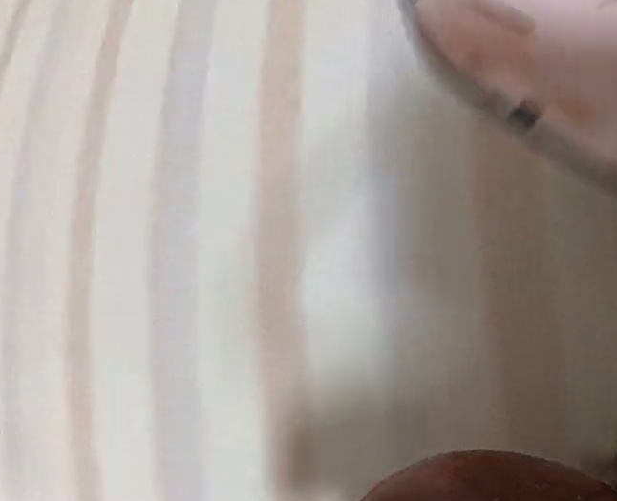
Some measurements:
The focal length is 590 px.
i need the depth for the spot at (x=374, y=461)
Answer in millimeters. Number only. Answer: 136
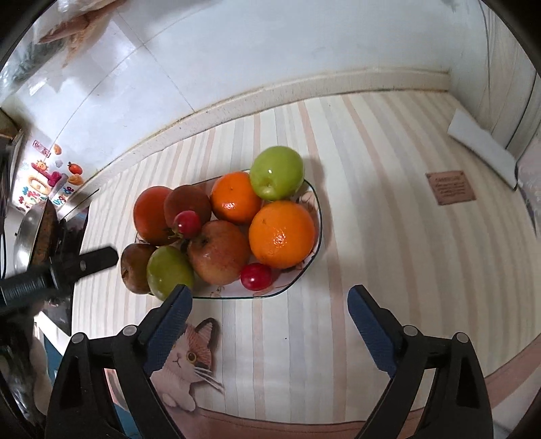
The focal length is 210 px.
i need the depth for the spot at (x=201, y=329)
Answer in millimeters. Number only. Answer: 228
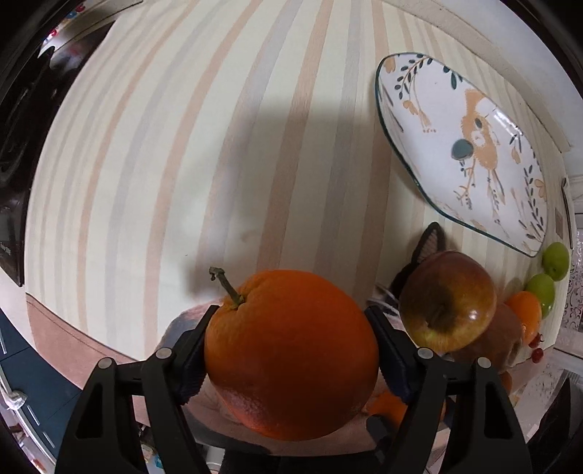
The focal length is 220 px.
i need the depth for the spot at (x=153, y=102)
Answer in millimeters. Number only. Answer: 123
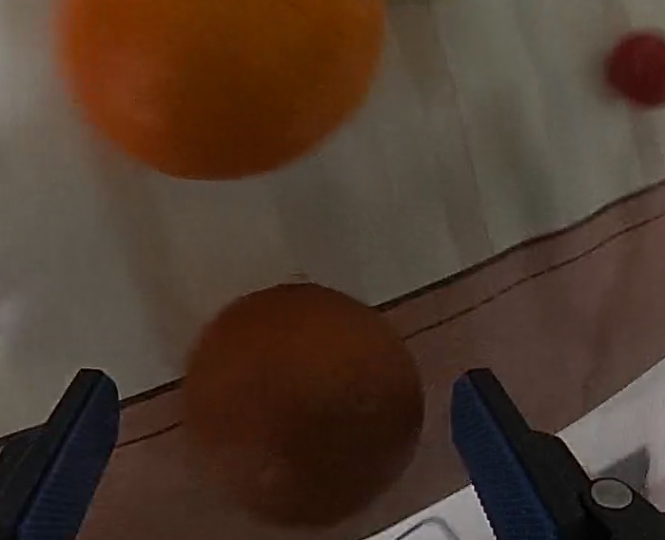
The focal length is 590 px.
i need the depth for the spot at (x=581, y=485)
Answer in millimeters. Number only. Answer: 79
